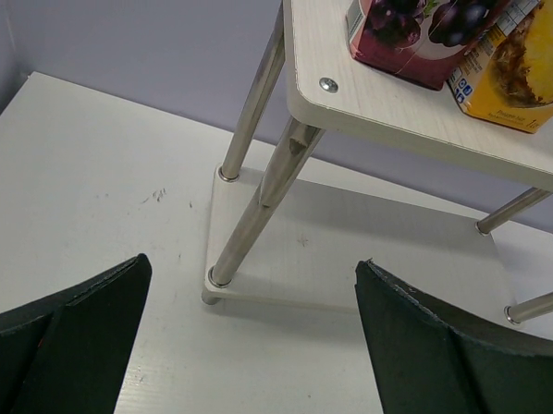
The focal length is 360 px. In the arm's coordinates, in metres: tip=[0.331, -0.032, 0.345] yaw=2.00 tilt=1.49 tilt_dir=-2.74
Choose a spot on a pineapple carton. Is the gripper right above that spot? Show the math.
Pineapple carton: pixel (506, 83)
Going straight down, the gripper lands at: (164, 395)
Offset right in the picture ≈ 0.148 m
Offset up in the picture ≈ 0.132 m
Picture right, in the arm's axes = (cos(yaw), sin(yaw)) = (cos(2.00), sin(2.00)) = (-0.416, 0.909)
Picture up, in the arm's axes = (-sin(yaw), cos(yaw)) = (-0.909, -0.416)
Move = offset right · picture right + offset up · picture up = 0.148 · (-0.416, 0.909) + 0.132 · (-0.909, -0.416) = (-0.182, 0.080) m
Target = tip + move = (0.331, -0.032) + (-0.182, 0.080) = (0.149, 0.048) m
Length of the move = √((-0.182)² + 0.080²) = 0.199 m
Lined up (within 0.02 m)? 0.199 ≥ 0.02, so no
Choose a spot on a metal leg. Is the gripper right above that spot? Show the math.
Metal leg: pixel (274, 55)
Going straight down, the gripper lands at: (164, 395)
Offset right in the picture ≈ 0.034 m
Offset up in the picture ≈ 0.273 m
Picture right, in the arm's axes = (cos(yaw), sin(yaw)) = (cos(2.00), sin(2.00)) = (-0.416, 0.909)
Picture up, in the arm's axes = (-sin(yaw), cos(yaw)) = (-0.909, -0.416)
Move = offset right · picture right + offset up · picture up = 0.034 · (-0.416, 0.909) + 0.273 · (-0.909, -0.416) = (-0.262, -0.083) m
Target = tip + move = (0.331, -0.032) + (-0.262, -0.083) = (0.069, -0.115) m
Length of the move = √((-0.262)² + (-0.083)²) = 0.275 m
Lined up (within 0.02 m)? 0.275 ≥ 0.02, so no
